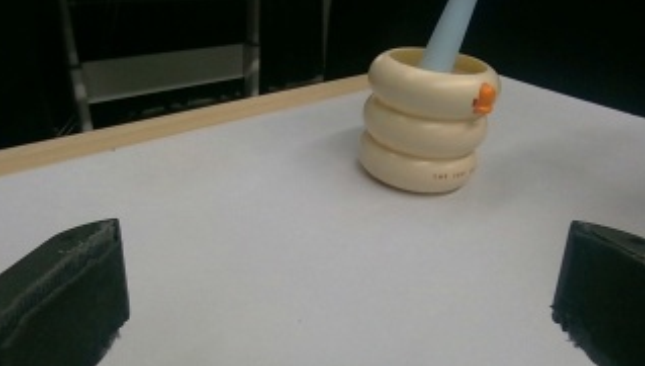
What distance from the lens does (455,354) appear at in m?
0.228

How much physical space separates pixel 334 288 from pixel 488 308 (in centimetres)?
9.2

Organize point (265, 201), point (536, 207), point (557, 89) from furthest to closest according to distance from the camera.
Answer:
point (557, 89), point (536, 207), point (265, 201)

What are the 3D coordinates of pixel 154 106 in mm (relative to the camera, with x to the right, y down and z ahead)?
(-752, -343, 1940)

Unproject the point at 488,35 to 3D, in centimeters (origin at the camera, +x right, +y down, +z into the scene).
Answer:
(32.0, -28.5, 88.0)

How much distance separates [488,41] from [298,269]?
77.2cm

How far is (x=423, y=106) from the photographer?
0.327 metres

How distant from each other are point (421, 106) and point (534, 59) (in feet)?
1.958

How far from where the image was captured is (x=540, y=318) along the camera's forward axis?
0.260 m

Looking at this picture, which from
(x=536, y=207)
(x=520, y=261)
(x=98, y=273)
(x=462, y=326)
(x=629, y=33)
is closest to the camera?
(x=98, y=273)

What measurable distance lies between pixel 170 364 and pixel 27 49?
4.254ft

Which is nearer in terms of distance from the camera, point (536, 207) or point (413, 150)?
point (413, 150)

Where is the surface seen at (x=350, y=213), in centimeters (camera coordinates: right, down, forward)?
(2.1, 2.3, 33.4)

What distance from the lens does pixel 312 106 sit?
0.524 metres

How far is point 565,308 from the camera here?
0.284ft

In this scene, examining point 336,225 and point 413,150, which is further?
point 413,150

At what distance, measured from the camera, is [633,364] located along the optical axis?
0.074 meters

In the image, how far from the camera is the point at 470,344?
0.235m

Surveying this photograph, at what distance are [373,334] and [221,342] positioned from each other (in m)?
0.080

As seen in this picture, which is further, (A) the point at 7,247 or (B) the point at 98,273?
(A) the point at 7,247

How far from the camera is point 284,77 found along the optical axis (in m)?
2.270

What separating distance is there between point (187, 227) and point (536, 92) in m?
0.577

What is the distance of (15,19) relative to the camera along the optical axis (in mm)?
1122
